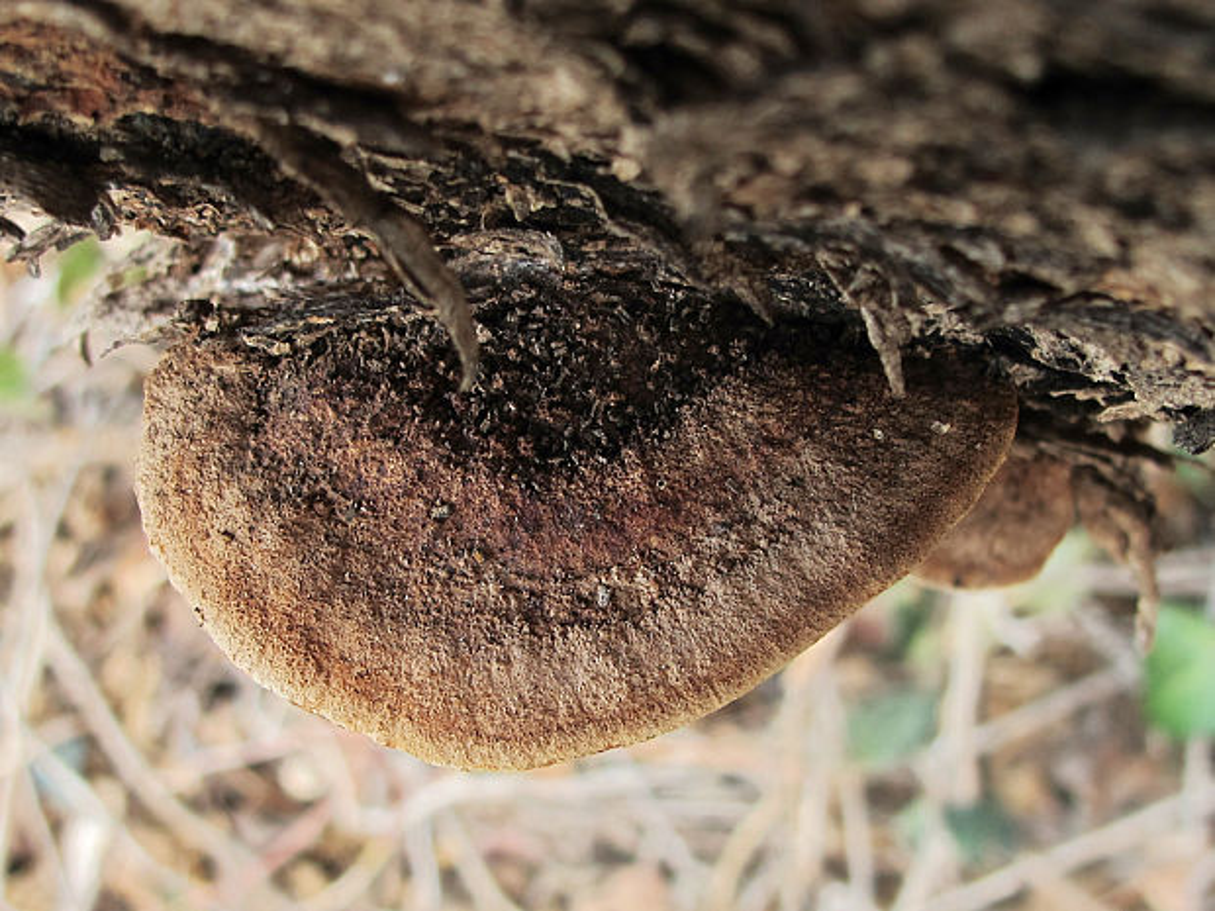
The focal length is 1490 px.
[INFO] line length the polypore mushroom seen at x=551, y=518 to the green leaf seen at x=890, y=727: 14.3 cm
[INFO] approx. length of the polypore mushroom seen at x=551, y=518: 9.2 cm
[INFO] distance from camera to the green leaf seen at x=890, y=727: 28.6 cm
